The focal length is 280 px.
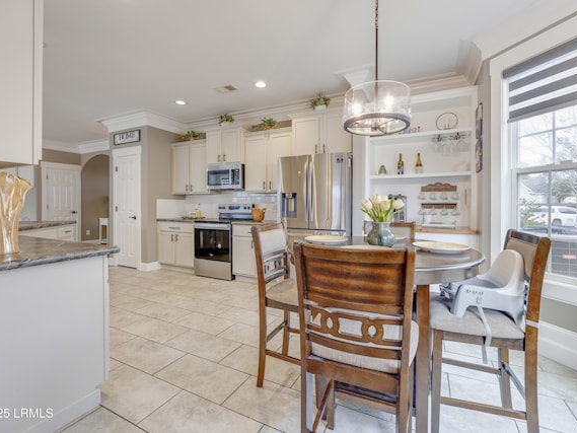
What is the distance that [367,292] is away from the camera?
3.05ft

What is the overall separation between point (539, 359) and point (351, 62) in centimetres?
309

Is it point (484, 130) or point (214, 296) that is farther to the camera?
point (214, 296)

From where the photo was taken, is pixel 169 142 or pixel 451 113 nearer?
pixel 451 113

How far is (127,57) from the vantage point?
295 cm

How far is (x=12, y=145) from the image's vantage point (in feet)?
4.51

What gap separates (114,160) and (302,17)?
14.2ft

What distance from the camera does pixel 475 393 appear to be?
1.60 metres

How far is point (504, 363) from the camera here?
1.38 metres

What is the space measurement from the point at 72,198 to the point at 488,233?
8.68 metres

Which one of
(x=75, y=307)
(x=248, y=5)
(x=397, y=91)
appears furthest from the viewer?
(x=248, y=5)

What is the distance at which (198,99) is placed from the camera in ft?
13.3

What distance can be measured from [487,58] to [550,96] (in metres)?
0.74

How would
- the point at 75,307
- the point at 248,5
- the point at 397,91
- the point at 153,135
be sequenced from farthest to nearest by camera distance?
the point at 153,135 > the point at 248,5 > the point at 397,91 > the point at 75,307

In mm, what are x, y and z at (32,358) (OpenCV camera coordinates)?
(-1168, 650, 1307)

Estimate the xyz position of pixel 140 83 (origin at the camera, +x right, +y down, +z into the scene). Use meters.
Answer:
(-1.86, -1.68, 3.56)

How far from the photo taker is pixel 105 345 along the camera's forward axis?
160 cm

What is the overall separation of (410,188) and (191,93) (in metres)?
3.20

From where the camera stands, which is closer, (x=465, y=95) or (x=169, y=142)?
(x=465, y=95)

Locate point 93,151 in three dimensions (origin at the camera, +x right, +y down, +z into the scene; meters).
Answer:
(-4.81, -1.61, 7.03)

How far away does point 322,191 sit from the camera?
3462 millimetres

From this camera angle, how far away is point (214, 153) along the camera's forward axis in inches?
182

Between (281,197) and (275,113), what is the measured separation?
1.45 metres
